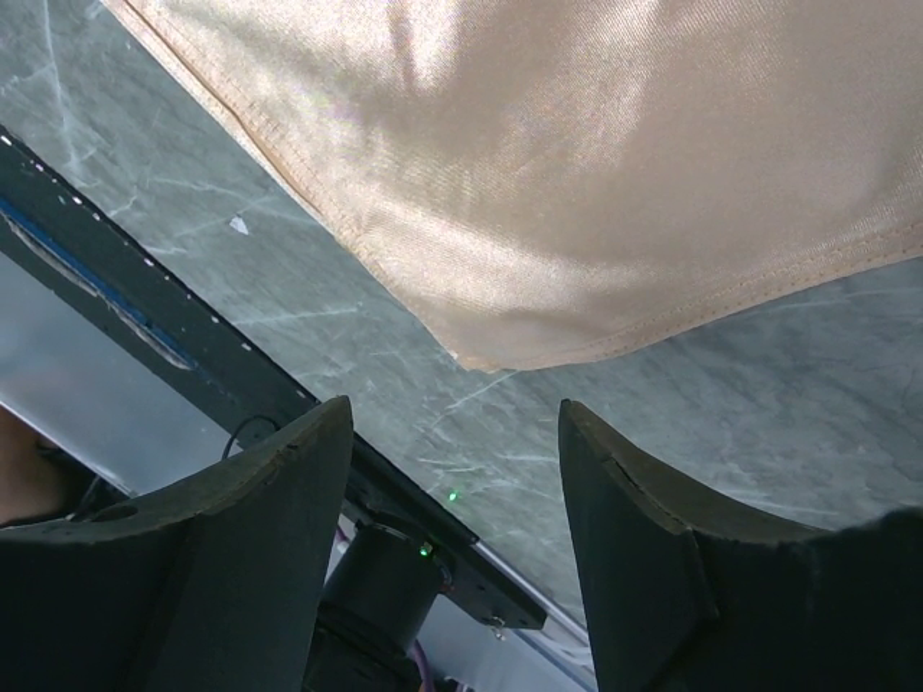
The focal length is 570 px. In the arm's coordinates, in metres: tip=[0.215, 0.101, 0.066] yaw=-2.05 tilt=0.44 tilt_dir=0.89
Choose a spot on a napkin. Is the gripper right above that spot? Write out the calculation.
Napkin: at (606, 159)
Where the gripper would land: (530, 288)
Gap right in the picture ≈ 0.018 m
Gap up in the picture ≈ 0.049 m
Picture right, in the arm's axes = (cos(yaw), sin(yaw)) = (cos(-2.05), sin(-2.05)) = (-0.461, -0.887)
Picture up, in the arm's axes = (-sin(yaw), cos(yaw)) = (0.887, -0.461)
Move = gap right × picture right + gap up × picture up = 0.018 × (-0.461, -0.887) + 0.049 × (0.887, -0.461) = (0.035, -0.039) m
New position = tip + move = (0.215, 0.101) + (0.035, -0.039) = (0.250, 0.062) m
Distance to move = √(0.035² + (-0.039)²) = 0.052 m
Lined up (within 0.02 m)? 0.052 ≥ 0.02, so no
